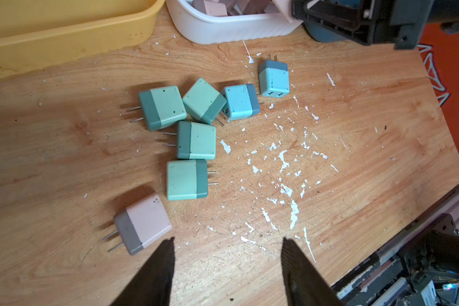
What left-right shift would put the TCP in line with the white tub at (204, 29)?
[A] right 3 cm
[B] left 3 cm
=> [B]
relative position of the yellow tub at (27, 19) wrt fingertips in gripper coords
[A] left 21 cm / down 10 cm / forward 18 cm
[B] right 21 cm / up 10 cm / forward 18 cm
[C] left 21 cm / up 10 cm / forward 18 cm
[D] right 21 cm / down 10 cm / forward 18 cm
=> [C]
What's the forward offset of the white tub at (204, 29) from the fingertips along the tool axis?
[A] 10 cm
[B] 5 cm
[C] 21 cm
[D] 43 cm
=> [C]
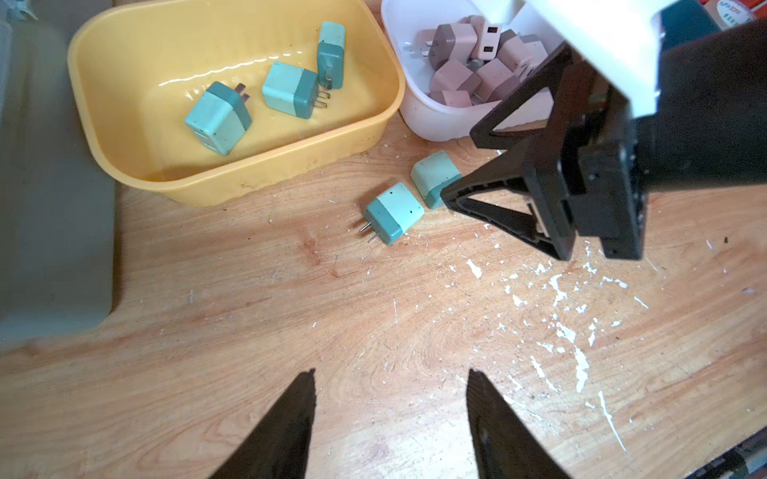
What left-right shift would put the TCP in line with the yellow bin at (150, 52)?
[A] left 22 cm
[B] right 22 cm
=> [A]
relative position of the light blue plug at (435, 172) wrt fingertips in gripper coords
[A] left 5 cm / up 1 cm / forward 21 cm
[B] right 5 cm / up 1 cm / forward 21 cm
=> [B]
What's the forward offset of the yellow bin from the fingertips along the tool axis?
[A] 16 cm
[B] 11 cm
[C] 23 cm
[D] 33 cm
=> [C]
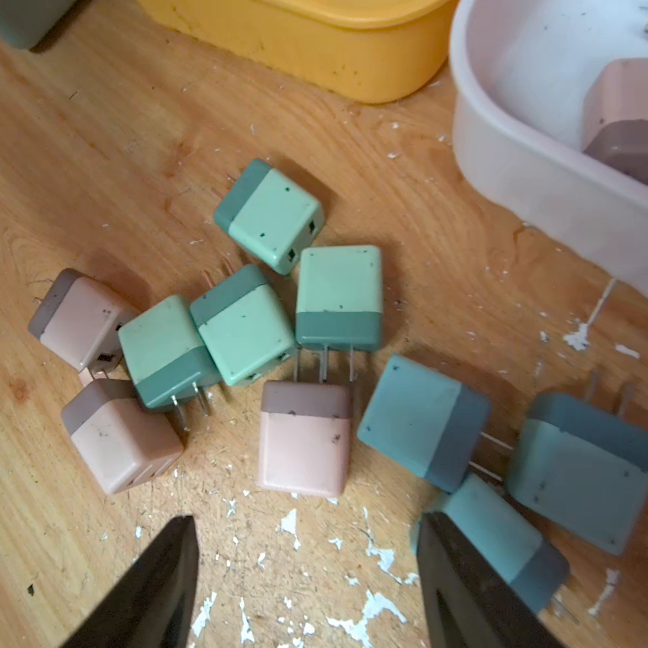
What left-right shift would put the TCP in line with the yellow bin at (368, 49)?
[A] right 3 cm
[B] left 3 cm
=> [A]
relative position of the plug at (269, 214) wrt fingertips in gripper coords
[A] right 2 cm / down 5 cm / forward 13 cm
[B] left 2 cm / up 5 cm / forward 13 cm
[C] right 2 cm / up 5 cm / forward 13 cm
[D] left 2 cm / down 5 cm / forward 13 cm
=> [B]
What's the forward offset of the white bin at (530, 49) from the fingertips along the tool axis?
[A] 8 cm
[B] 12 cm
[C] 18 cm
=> [C]
